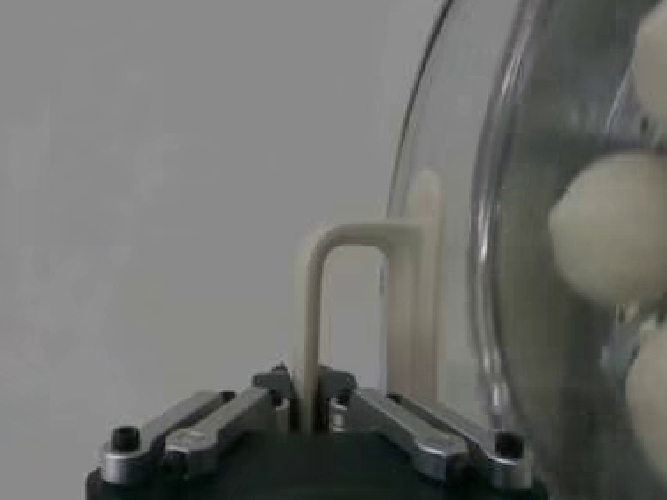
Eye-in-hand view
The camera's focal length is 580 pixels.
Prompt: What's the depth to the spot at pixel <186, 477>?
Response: The depth is 14.9 centimeters.

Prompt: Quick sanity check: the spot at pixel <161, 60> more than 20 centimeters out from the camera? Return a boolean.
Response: true

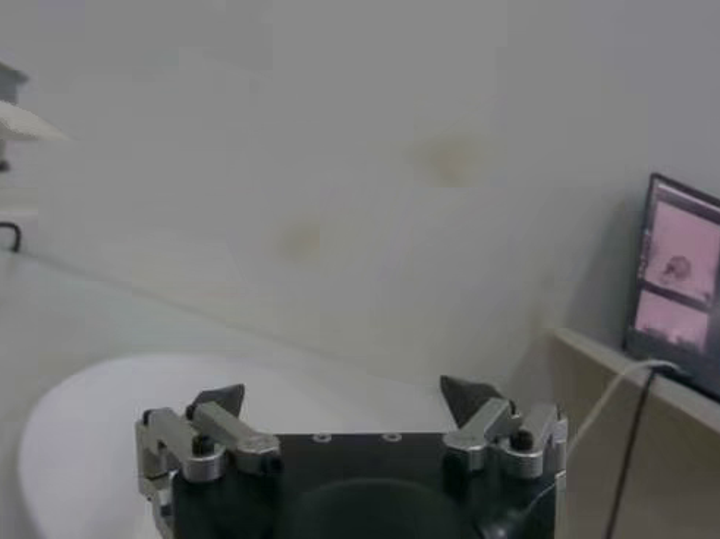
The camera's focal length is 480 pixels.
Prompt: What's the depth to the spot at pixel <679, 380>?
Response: The depth is 54.7 centimeters.

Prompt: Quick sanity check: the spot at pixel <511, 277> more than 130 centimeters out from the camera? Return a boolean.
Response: false

